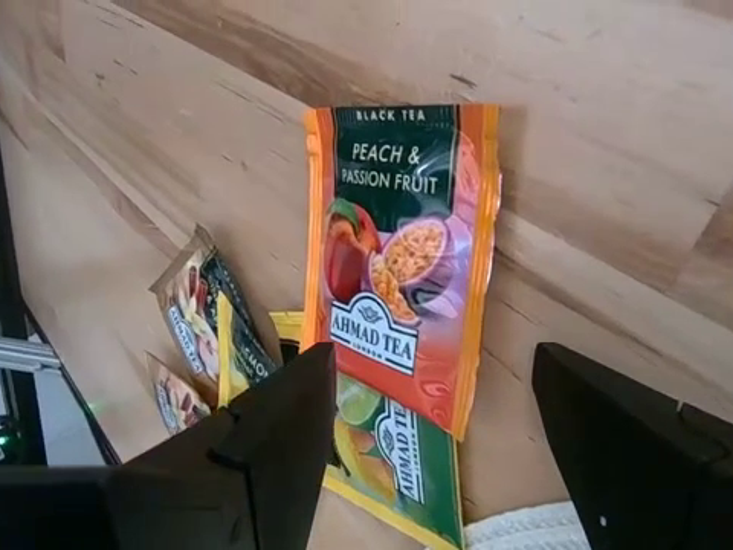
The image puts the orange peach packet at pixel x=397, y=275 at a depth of 122 millimetres.
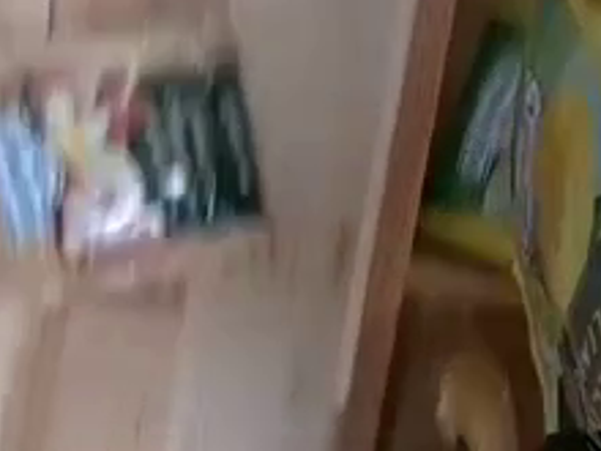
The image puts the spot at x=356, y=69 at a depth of 250 millimetres.
